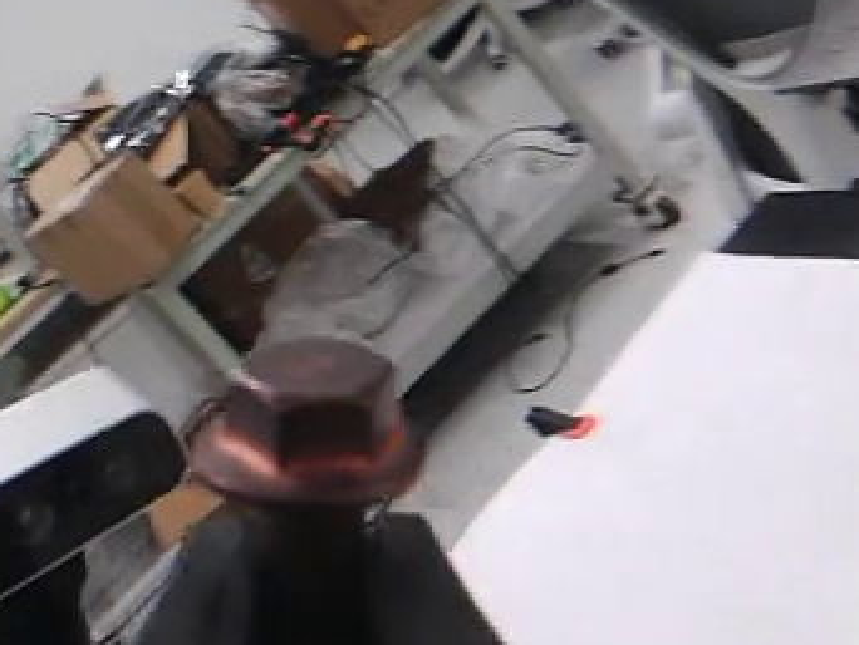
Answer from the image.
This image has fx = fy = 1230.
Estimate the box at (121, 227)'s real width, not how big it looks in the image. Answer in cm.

24.6cm.

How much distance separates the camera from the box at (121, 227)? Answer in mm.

2081mm.

